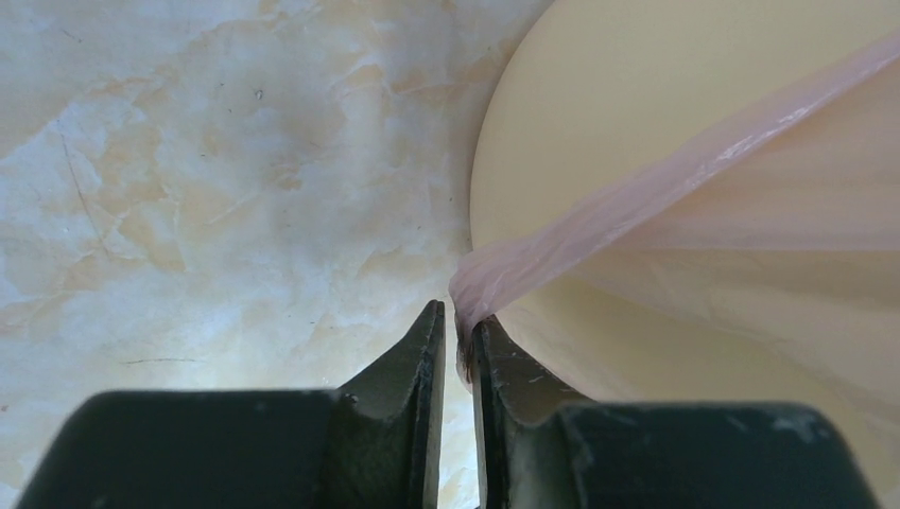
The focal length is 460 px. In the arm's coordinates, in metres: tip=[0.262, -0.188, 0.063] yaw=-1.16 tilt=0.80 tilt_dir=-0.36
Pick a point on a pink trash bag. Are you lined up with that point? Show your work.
Pink trash bag: at (769, 200)
Going straight down, the gripper lands at: (385, 269)
Error right in the picture ≈ 0.044 m
Error up in the picture ≈ 0.043 m
Picture right, in the arm's axes = (cos(yaw), sin(yaw)) = (cos(-1.16), sin(-1.16)) = (0.399, -0.917)
Picture up, in the arm's axes = (-sin(yaw), cos(yaw)) = (0.917, 0.399)
Move = error right · picture right + error up · picture up = 0.044 · (0.399, -0.917) + 0.043 · (0.917, 0.399) = (0.057, -0.023) m
Target = tip + move = (0.262, -0.188) + (0.057, -0.023) = (0.319, -0.211) m
Distance to move = √(0.057² + (-0.023)²) = 0.061 m
Lined up (within 0.02 m)? 0.061 ≥ 0.02, so no
